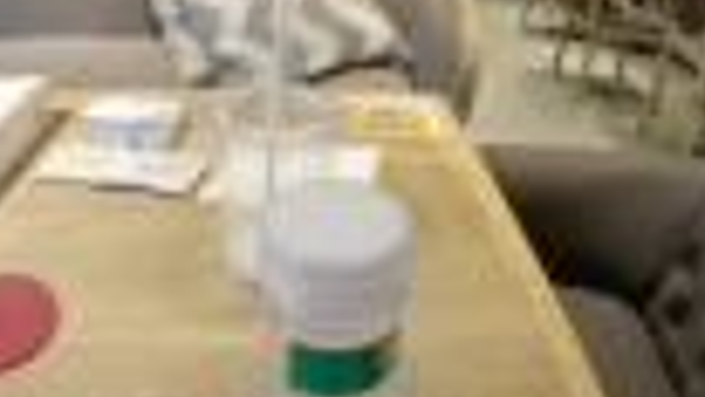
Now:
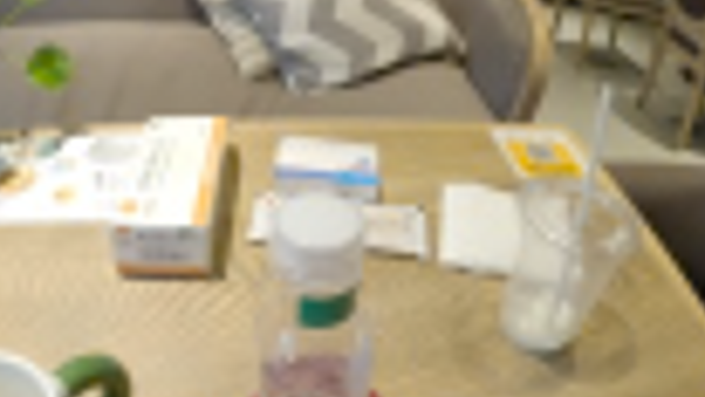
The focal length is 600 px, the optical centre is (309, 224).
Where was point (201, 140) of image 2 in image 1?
[12, 94]
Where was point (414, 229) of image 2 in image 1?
[187, 171]
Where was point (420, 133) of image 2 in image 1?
hidden
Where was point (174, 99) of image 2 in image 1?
hidden
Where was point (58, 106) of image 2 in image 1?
hidden
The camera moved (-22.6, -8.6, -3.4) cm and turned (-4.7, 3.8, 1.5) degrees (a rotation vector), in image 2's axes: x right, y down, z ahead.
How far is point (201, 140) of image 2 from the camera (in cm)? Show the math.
Same point in image 1: (12, 94)
Lens distortion: too large to triangulate
Estimated depth ≈ 52.3 cm
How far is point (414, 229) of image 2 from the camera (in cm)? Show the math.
Same point in image 1: (187, 171)
Lens distortion: small
Without the rotation = (187, 171) rotated by (4.7, -3.8, -1.5) degrees = (141, 123)
Shift in x = 141 - 414 = -273 px
Pixels from centre = 141 - 309 = -168 px
Depth = (focal length * move right - pixels from centre * move ahead) / shift = (600 * (-22.6) - (-168) * (-3.4)) / (-273) = (-13560 - 571.2) / (-273) = -14131.2 / (-273) = 51.8 cm
